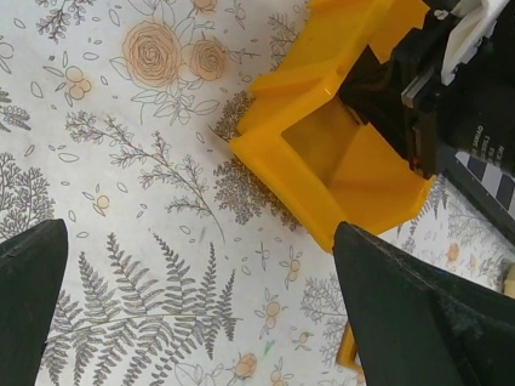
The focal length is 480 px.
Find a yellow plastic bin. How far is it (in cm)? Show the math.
Pixel: (328, 165)
Opposite edges: (308, 20), (386, 230)
Apparent size = √((386 - 308)² + (230 - 20)²) = 224 px
Physical size ≈ 16.2 cm
Distance from the camera = focal length × physical size / apparent size = 480 × 16.2 / 224 = 34.7 cm
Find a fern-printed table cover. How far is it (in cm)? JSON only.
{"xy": [49, 46], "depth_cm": 25.0}
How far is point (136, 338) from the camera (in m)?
0.284
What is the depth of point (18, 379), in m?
0.112
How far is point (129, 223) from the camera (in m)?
0.279
